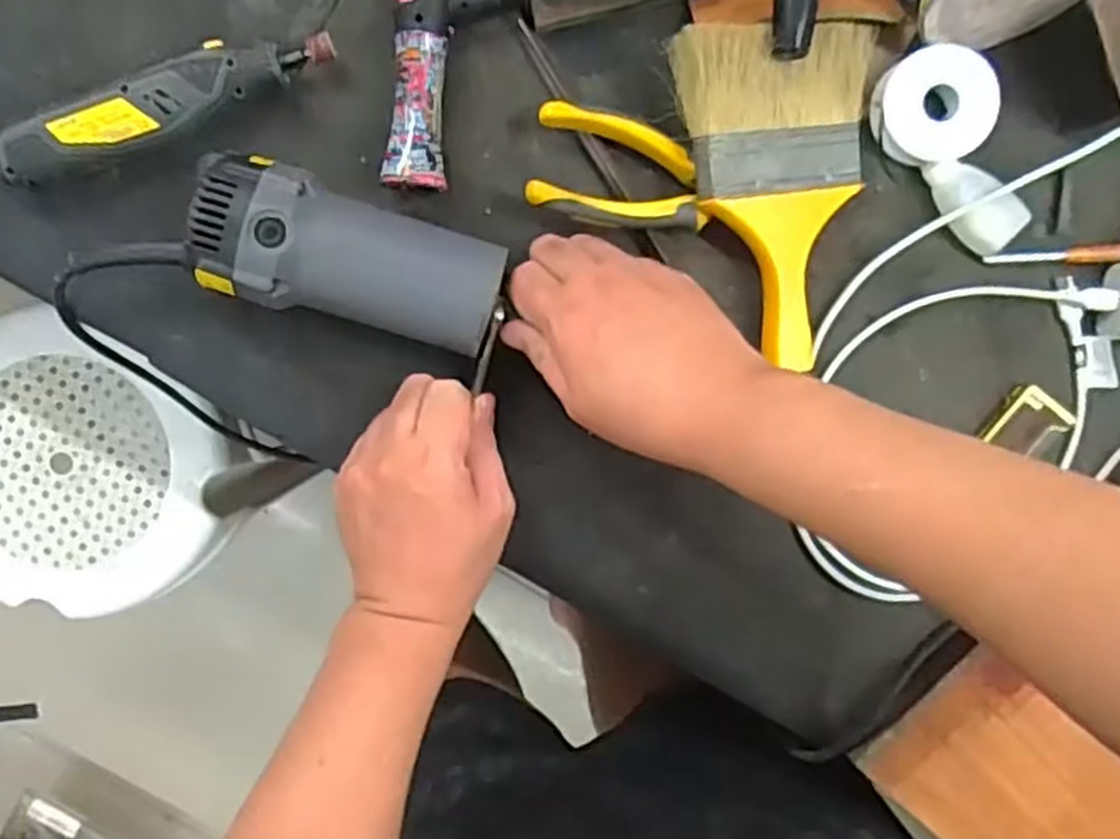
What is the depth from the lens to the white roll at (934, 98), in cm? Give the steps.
Edge pixels: (870, 103), (1001, 103)
Physical size parallel to the image plane ~ 7.3 cm
Size in the image = 1001 - 870 = 131 px
Focal length ~ 870 px
Depth = focal length * physical size / size in the image = 870 * 7.3 / 131 = 48.5 cm
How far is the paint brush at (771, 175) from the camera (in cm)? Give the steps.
Edge pixels: (766, 24), (766, 357)
Physical size parallel to the image plane ~ 18.5 cm
Size in the image = 357 - 24 = 333 px
Depth = focal length * physical size / size in the image = 870 * 18.5 / 333 = 48.3 cm
